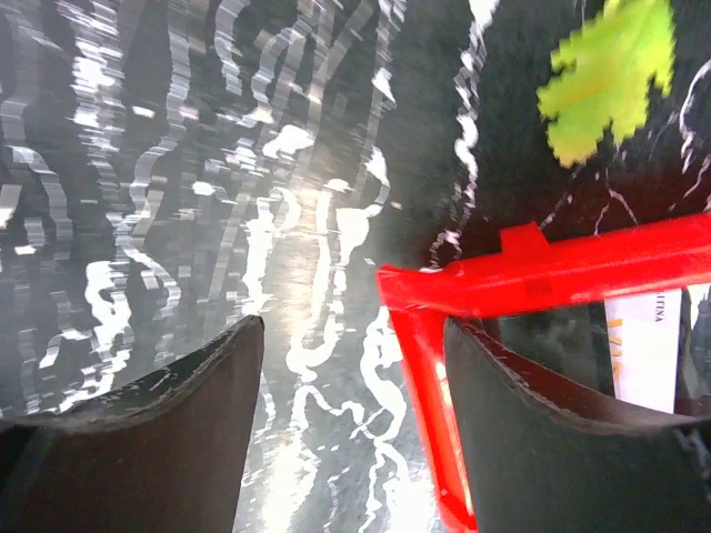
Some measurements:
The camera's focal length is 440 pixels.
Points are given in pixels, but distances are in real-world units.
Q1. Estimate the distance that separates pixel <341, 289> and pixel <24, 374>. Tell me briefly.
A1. I'd say 24.2 cm.

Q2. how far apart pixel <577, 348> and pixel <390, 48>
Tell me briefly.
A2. Roughly 14.5 cm in a straight line.

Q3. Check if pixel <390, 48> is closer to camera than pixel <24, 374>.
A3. yes

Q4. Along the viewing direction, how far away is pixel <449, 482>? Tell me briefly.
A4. 19.4 cm.

